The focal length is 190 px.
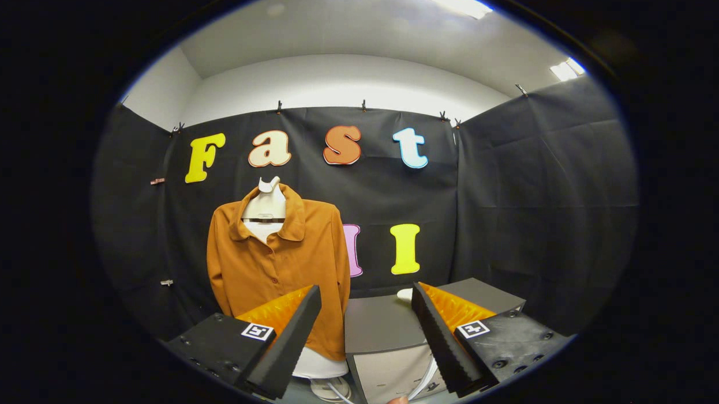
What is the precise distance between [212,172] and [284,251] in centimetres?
75.7

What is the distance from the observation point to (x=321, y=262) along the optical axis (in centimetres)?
45.9

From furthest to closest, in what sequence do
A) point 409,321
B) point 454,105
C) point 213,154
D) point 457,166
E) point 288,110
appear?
point 454,105
point 457,166
point 288,110
point 213,154
point 409,321

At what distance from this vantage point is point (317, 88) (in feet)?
3.246

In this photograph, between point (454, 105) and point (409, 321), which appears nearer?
point (409, 321)

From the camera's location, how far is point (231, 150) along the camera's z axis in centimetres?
82.1

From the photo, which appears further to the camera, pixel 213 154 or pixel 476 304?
pixel 213 154

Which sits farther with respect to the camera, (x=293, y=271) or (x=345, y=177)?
(x=345, y=177)

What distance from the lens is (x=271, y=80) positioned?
94.0 cm

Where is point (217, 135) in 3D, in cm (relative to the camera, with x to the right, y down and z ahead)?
(-83.5, -45.2, 80.1)

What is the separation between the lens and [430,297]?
0.351ft

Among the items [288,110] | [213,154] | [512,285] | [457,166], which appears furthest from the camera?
[457,166]

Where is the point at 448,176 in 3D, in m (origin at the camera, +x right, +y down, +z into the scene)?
(0.527, -0.177, 1.026)

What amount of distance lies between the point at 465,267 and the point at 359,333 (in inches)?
34.27

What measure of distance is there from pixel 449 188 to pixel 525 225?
0.518m

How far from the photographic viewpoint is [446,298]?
0.100 metres

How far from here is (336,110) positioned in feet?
3.201

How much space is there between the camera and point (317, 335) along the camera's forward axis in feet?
1.321

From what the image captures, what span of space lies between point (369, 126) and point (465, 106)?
93.0 centimetres

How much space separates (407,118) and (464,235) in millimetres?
890

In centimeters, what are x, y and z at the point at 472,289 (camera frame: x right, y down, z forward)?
(39.8, 35.5, 51.2)

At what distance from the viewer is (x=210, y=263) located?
15.60 inches

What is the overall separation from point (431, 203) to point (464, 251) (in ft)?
1.305
